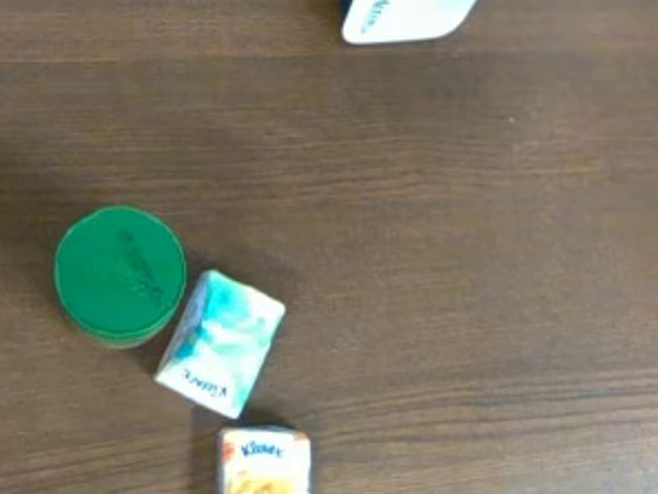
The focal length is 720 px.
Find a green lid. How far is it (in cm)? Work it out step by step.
Position in the image: (120, 269)
Edge pixels: (120, 207), (120, 344)
Span in pixels = 344 - 207 = 137 px
Physical span ~ 7.0 cm
Depth = focal length * physical span / span in pixels = 720 * 7.0 / 137 = 36.8 cm
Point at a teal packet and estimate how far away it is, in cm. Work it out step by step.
Position in the image: (229, 322)
Edge pixels: (195, 399), (247, 287)
Span in pixels = sqrt((247 - 195)**2 + (399 - 287)**2) = 123 px
Physical span ~ 7.2 cm
Depth = focal length * physical span / span in pixels = 720 * 7.2 / 123 = 42.1 cm
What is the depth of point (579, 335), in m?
0.50
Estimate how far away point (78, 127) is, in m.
0.45
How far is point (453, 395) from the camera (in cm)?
47.6
